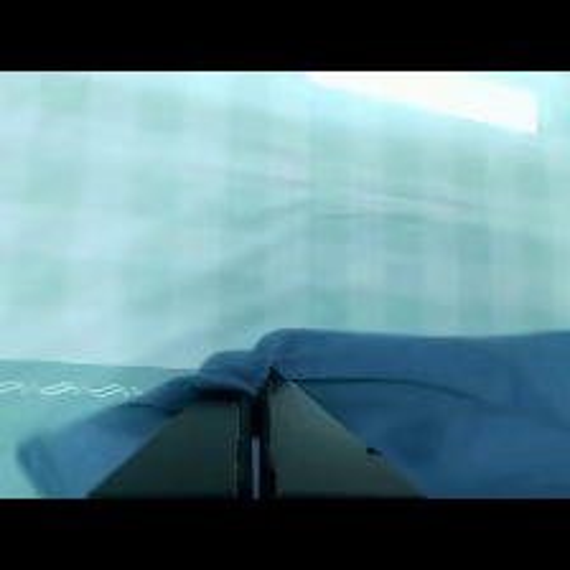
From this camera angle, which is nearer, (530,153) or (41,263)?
(41,263)

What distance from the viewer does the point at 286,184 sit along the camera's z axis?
0.537 m

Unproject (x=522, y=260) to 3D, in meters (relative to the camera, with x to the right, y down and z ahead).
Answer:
(0.257, -0.034, 0.610)

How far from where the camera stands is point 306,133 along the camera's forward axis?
55.4 centimetres

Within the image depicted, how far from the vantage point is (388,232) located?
56.2 cm

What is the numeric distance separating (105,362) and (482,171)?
411mm

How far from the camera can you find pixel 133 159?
1.621 feet

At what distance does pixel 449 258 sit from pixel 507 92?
208mm

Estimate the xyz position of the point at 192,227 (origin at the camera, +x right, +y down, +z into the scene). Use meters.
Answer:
(-0.060, -0.055, 0.498)

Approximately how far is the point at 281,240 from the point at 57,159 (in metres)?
0.191

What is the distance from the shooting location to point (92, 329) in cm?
45.5

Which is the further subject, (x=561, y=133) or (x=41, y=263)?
(x=561, y=133)

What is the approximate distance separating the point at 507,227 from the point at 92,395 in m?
0.427

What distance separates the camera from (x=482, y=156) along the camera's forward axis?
0.618m

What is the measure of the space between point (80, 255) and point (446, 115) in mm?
385

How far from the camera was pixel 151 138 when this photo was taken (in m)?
0.502

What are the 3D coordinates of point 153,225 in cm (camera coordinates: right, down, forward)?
(-8.9, -5.6, 48.8)

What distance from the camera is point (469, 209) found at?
0.599m

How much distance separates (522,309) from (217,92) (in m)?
0.355

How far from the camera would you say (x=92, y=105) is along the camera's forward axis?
0.490m
